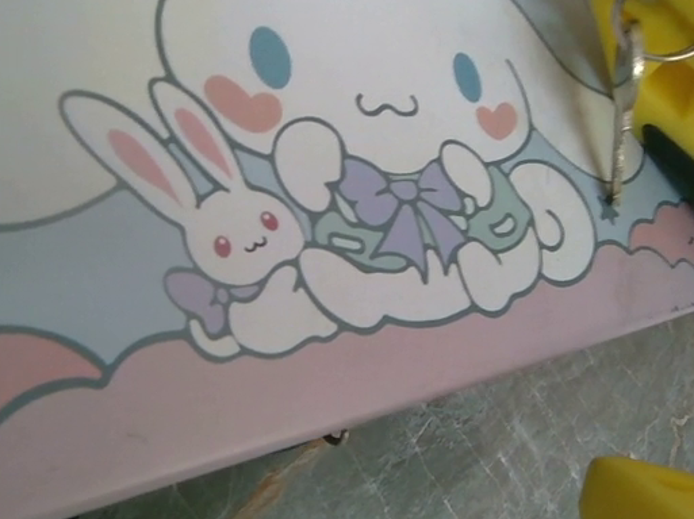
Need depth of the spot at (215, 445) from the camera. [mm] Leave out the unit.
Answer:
52
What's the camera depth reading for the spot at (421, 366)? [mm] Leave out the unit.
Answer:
68
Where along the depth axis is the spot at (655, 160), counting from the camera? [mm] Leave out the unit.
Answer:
110
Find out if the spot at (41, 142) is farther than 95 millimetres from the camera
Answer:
no
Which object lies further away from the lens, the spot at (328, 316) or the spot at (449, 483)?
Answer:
spot at (449, 483)
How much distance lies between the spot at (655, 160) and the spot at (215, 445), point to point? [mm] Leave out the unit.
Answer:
102
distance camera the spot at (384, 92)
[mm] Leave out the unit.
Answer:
75
